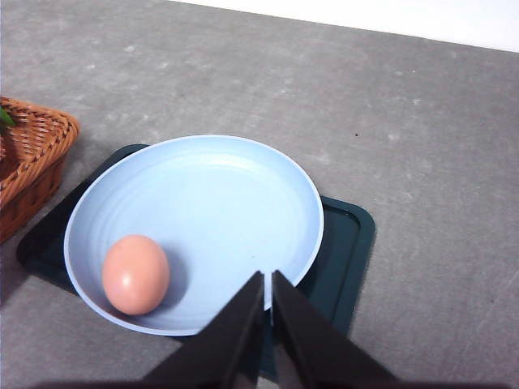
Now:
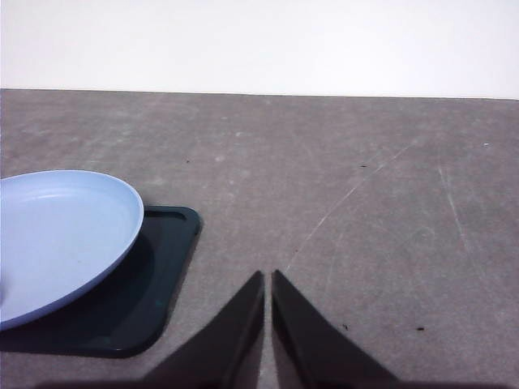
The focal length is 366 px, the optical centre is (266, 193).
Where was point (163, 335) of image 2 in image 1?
hidden
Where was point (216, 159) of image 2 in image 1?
[390, 136]
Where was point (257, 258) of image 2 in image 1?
[443, 300]
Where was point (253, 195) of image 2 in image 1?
[436, 202]
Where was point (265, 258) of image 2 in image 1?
[453, 302]
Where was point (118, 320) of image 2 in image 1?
hidden
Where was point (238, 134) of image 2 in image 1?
[415, 101]
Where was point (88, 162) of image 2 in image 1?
[252, 117]
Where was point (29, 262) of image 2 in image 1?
[206, 243]
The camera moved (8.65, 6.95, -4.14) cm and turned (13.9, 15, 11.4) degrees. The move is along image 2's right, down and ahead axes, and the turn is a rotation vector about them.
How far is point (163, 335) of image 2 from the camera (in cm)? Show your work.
Same point in image 1: hidden, so can't triangulate
Estimated depth: about 25.4 cm
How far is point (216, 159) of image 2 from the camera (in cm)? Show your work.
Same point in image 1: (390, 136)
Lens distortion: small
Without the rotation = (390, 136) rotated by (-13.9, -15, -11.4) degrees = (285, 213)
Parallax in x = 285 - 216 = 69 px
Pixels from centre = 285 - 266 = 19 px
Depth = (focal length * move right - pixels from centre * move ahead) / parallax = (366 * 8.65 - 19 * (-4.14)) / 69 = (3165.9 - (-78.66)) / 69 = 3244.56 / 69 = 47.0 cm
